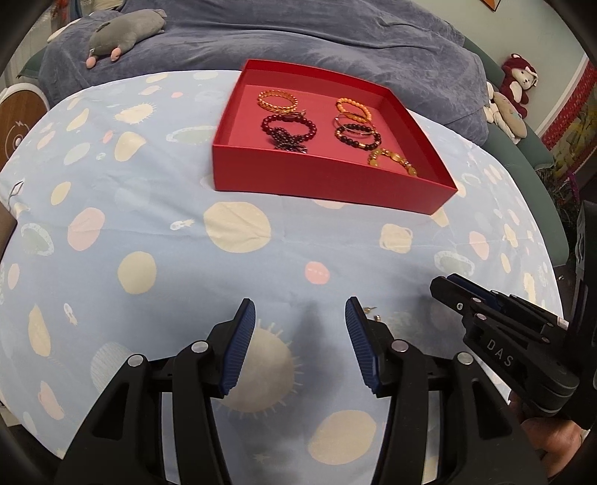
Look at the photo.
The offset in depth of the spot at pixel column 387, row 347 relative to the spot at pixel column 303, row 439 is -0.03 meters.
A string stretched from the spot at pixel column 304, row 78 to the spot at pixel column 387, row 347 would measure 0.37 meters.
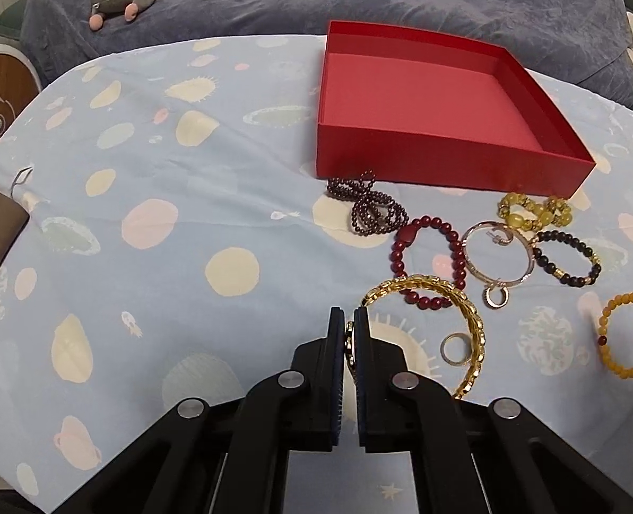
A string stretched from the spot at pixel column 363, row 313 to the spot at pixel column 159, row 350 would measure 0.13 meters.
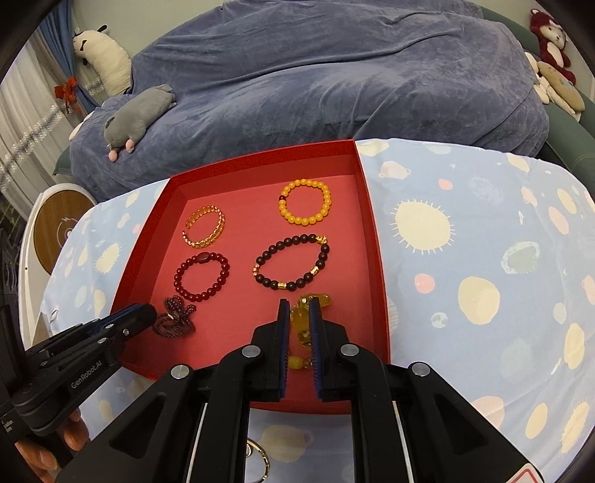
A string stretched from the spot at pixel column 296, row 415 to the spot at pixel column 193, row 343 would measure 0.11 meters.
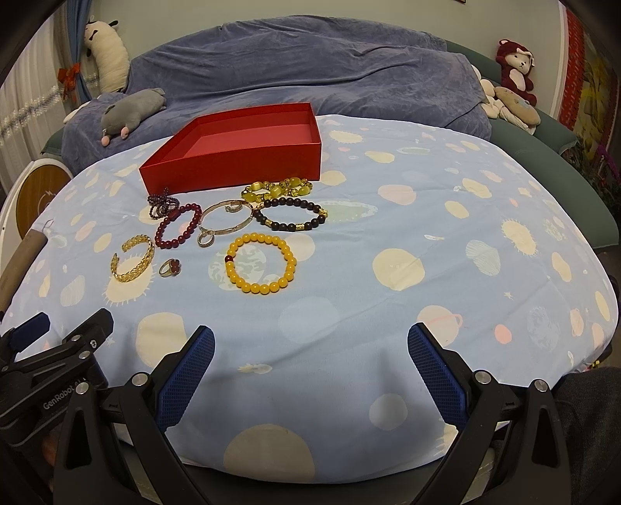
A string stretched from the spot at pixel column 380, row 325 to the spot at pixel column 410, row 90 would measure 1.22 meters.
